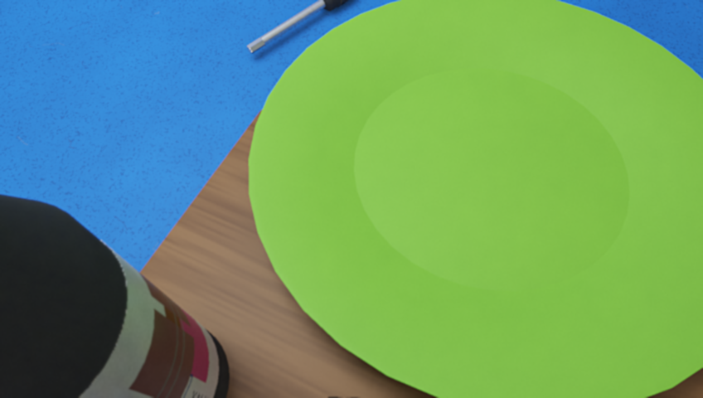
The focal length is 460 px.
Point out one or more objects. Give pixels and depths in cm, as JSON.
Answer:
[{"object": "plate", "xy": [491, 198], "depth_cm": 21.5}, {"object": "screwdriver", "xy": [293, 22], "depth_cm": 28.3}, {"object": "bottle", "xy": [91, 318], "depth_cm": 9.4}]

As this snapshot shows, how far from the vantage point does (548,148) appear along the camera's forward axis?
22.8 cm

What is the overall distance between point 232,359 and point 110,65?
20.4 centimetres

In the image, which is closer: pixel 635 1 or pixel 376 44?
pixel 376 44

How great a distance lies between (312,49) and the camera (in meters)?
0.252

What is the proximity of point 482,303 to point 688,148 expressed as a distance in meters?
0.126

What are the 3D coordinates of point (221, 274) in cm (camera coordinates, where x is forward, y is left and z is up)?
(20.6, 5.8, -3.4)

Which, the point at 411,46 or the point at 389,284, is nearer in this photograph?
the point at 389,284

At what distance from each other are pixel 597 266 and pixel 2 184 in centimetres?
29.5

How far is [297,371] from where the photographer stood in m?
0.183

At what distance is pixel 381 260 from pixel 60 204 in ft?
0.546

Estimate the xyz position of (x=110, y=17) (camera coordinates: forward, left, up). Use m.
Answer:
(0.308, 0.163, 0.122)

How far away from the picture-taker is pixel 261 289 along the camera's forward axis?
201 millimetres

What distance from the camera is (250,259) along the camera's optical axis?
20.9cm

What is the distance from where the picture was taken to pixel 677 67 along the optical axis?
0.762 ft

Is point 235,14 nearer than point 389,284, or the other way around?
point 389,284

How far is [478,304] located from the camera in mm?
186

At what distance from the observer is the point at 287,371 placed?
0.601 feet
